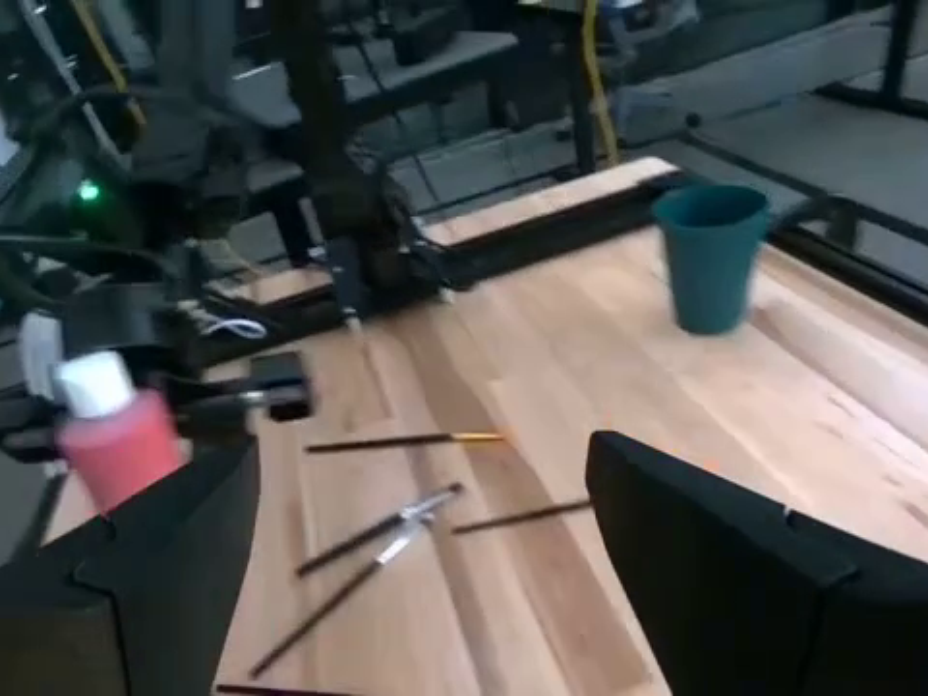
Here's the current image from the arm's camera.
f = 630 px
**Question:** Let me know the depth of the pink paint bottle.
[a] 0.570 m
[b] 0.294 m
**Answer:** b

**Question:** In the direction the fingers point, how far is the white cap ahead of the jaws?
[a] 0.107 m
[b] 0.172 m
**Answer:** b

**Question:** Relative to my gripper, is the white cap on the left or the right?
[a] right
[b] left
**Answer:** b

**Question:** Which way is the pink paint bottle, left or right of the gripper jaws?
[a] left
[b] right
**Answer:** a

